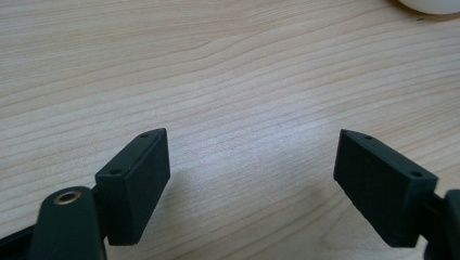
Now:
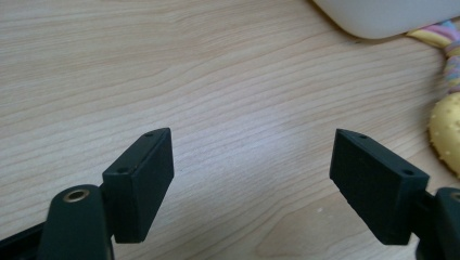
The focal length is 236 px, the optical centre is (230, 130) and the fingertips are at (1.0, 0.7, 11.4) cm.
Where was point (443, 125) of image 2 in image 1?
out of view
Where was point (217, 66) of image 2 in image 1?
[265, 41]
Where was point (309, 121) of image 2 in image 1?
[372, 102]
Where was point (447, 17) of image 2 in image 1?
out of view
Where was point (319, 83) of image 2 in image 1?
[379, 62]
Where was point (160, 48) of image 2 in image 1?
[202, 20]
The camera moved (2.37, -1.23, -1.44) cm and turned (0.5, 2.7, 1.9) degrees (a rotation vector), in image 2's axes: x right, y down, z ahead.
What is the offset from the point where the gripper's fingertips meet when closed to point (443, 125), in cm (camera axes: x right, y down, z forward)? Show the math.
Same point in image 1: out of view, so can't triangulate
Depth by eye ≈ 13.8 cm
Right of the camera = (x − centre x) × depth ÷ focal length = (443 − 230) × 13.8 ÷ 236 = 12.5 cm
Down from the camera = (y − centre y) × depth ÷ focal length = (125 − 130) × 13.8 ÷ 236 = -0.3 cm
Offset = (right, down, depth) − fingertips = (12.5, -0.3, 13.8) − (1.0, 0.7, 11.4) = (11.5, -1.0, 2.4) cm
Would closing now pinch that exact spot? no
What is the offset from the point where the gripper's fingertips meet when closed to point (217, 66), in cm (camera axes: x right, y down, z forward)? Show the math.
Same point in image 1: (265, 41)
Lens distortion: small
Corrected for the turn = (265, 41) rotated by (-0.5, -2.7, -1.9) degrees = (251, 43)
Parallax in x = 251 − 217 = 34 px
Pixels from centre = 251 − 230 = 21 px
Depth = (focal length × move right − pixels from centre × move ahead) ÷ parallax = (236 × 2.37 − 21 × (-1.44)) ÷ 34 = (559.32 − (-30.24)) ÷ 34 = 589.56 ÷ 34 = 17.3 cm
Right of the camera = (x − centre x) × depth ÷ focal length = (217 − 230) × 17.3 ÷ 236 = -1.0 cm
Down from the camera = (y − centre y) × depth ÷ focal length = (66 − 130) × 17.3 ÷ 236 = -4.7 cm
Offset = (right, down, depth) − fingertips = (-1.0, -4.7, 17.3) − (1.0, 0.7, 11.4) = (-2.0, -5.4, 5.9) cm
Would closing now pinch that exact spot? no
